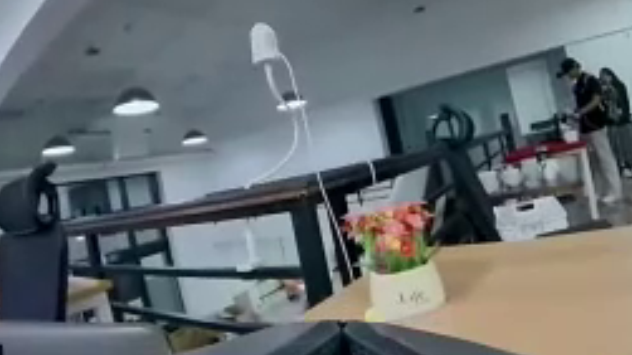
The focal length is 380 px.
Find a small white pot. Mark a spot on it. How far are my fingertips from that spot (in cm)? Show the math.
Where the fingertips would meet: pixel (325, 310), depth: about 10.7 cm
Small white pot: pixel (409, 293), depth: about 57.9 cm
Forward = object depth - fingertip depth = 57.9 - 10.7 = 47.2 cm
Right of the fingertips: about 10.4 cm
Down from the fingertips: about 20.6 cm
Distance = sqrt(forward^2 + right^2 + down^2) = sqrt(47.2^2 + 10.4^2 + 20.6^2) = 52.5 cm
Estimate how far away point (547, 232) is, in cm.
111.2
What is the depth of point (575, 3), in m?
4.583
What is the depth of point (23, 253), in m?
0.763
